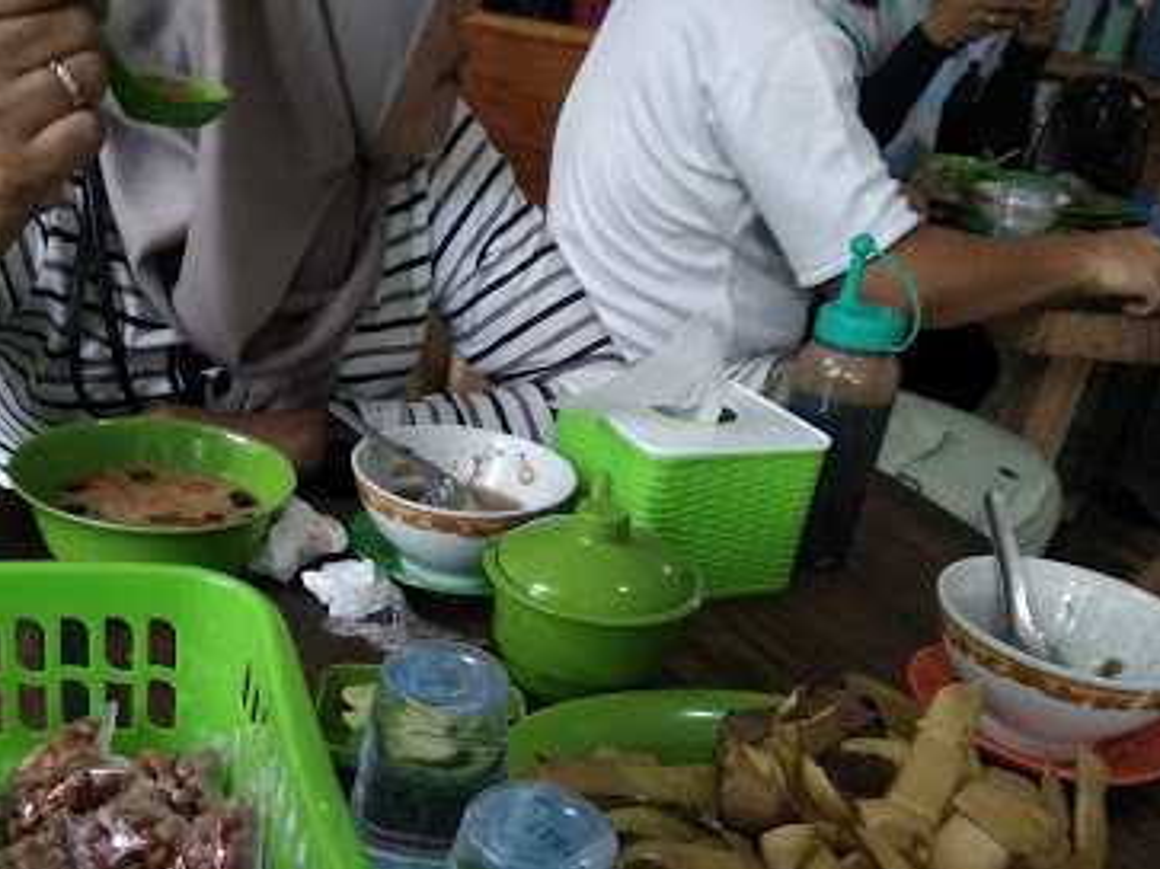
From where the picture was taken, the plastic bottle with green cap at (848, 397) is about 964 millimeters away.
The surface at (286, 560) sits 911 millimeters from the camera.
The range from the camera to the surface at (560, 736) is 772 millimeters.
